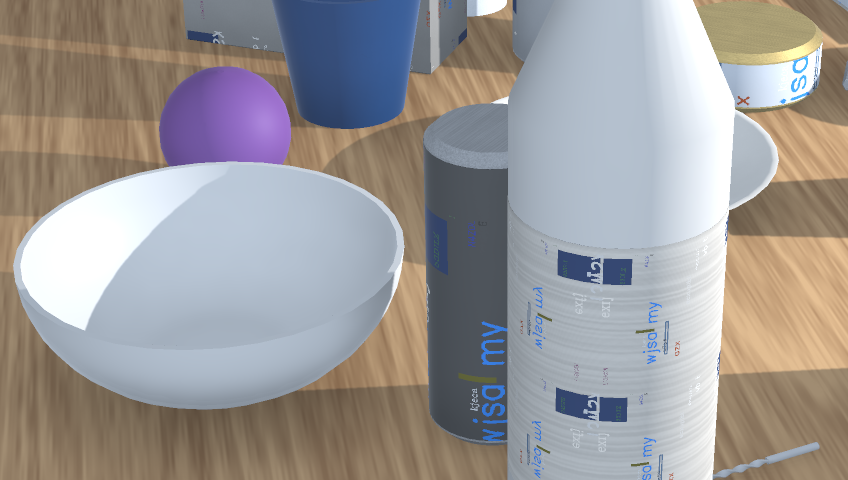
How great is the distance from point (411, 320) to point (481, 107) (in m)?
0.150

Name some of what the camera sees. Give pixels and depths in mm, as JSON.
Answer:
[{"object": "bowl", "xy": [210, 280], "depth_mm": 924}, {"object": "ball", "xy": [224, 119], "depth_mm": 978}]

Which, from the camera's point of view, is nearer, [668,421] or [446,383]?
[668,421]

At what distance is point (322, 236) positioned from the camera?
917mm

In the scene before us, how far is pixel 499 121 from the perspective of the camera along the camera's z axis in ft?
2.558

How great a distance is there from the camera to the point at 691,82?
64.2 cm

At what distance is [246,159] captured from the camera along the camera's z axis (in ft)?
3.230

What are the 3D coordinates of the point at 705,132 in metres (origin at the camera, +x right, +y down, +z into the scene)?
(0.091, -0.035, 0.645)

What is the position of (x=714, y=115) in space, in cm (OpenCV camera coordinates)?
(9.5, -4.1, 64.8)

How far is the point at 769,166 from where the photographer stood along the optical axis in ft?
3.248

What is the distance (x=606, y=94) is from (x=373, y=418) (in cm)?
24.9

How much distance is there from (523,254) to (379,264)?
21.3 centimetres

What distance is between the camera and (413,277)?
0.944 metres

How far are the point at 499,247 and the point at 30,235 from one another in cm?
22.4

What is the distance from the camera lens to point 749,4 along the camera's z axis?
1144 mm

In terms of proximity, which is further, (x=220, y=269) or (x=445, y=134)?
(x=220, y=269)

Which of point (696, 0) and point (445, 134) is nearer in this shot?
point (445, 134)

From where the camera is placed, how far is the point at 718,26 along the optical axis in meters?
1.116
